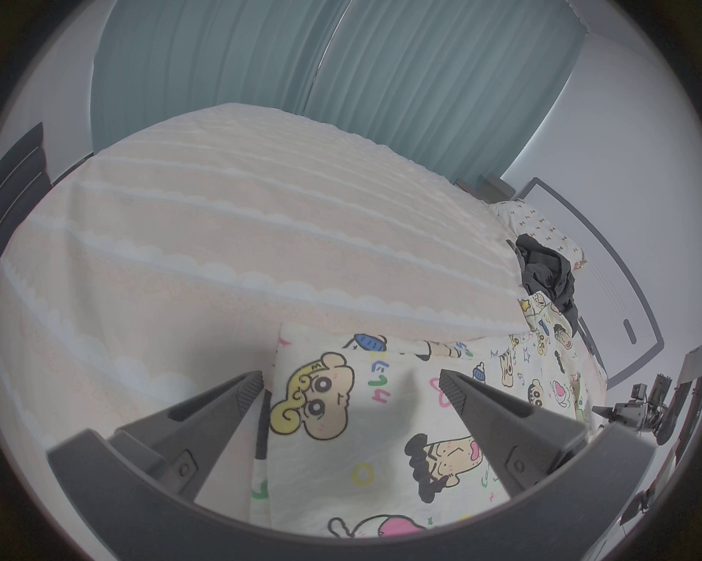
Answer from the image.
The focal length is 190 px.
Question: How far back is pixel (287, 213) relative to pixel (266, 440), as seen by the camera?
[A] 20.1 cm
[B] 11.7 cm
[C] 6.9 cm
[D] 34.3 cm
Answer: B

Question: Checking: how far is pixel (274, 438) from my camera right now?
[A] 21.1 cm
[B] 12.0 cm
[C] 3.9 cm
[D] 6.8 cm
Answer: D

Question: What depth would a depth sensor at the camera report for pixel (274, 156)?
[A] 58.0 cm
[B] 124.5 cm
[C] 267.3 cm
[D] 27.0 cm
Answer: D

